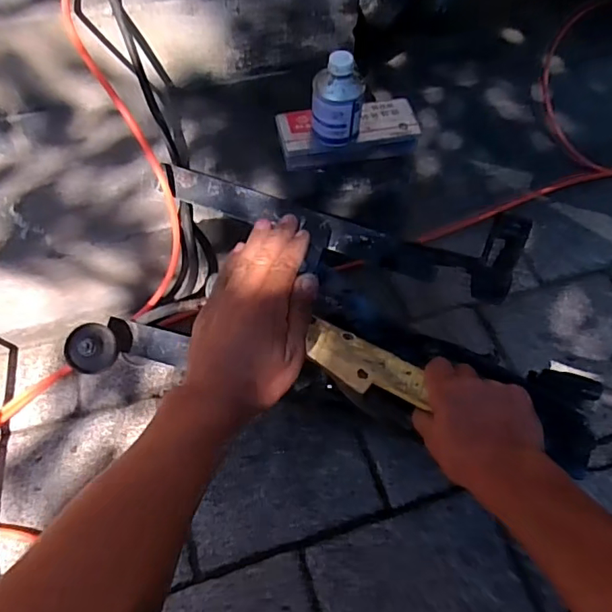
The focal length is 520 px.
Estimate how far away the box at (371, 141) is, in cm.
73.5
